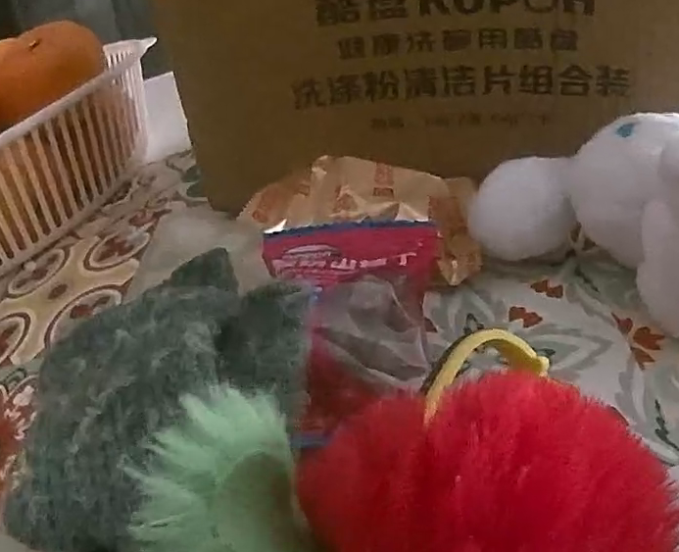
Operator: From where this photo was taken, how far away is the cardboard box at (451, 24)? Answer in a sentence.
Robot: The z-distance from the camera to the cardboard box at (451, 24) is 21.3 cm.
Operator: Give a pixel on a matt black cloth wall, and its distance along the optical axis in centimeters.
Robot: I can't see the matt black cloth wall here.
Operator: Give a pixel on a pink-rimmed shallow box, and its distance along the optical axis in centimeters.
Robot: I can't tell, because I don't see any pink-rimmed shallow box.
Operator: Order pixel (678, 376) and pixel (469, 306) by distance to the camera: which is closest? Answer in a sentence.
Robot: When pixel (678, 376) and pixel (469, 306) are compared by distance to the camera, the closer is pixel (678, 376).
